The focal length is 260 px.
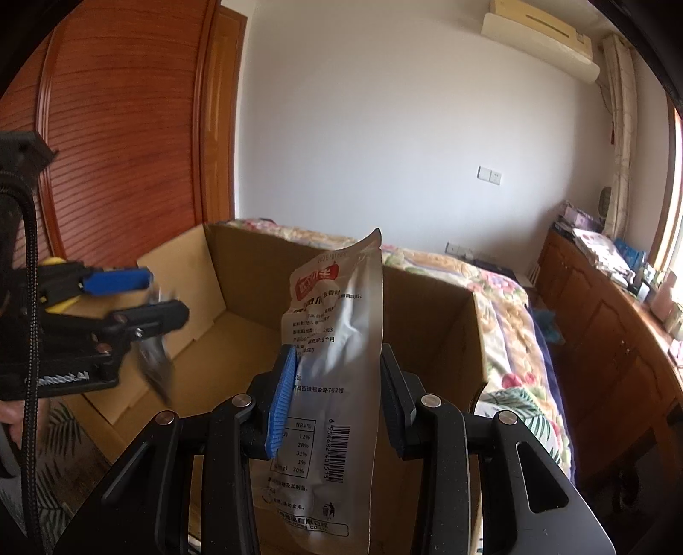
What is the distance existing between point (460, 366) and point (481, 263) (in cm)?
182.9

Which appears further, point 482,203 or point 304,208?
point 304,208

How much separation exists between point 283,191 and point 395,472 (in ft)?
6.719

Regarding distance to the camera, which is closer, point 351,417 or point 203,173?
point 351,417

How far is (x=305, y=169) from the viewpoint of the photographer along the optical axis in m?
1.824

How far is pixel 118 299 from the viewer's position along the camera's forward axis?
0.176m

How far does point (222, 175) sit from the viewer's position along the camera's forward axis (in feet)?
5.961

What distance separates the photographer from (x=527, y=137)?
119.5 cm

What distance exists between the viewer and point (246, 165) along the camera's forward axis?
193.4cm

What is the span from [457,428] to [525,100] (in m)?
2.015

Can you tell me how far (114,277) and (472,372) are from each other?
0.259 m

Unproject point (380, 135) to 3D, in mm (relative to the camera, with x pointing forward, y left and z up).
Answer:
(1548, -306, 985)

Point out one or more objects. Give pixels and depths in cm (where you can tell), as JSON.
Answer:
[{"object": "red-brown slatted wardrobe", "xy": [120, 128]}, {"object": "silver snack pouch", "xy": [337, 325], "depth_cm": 11.9}]

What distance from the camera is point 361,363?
0.352 ft

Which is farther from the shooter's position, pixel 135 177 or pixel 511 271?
pixel 511 271

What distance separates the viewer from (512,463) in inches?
1.77

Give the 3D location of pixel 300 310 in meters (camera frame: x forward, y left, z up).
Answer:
(0.139, 0.018, -0.015)

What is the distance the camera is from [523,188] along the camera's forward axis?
1.376 m
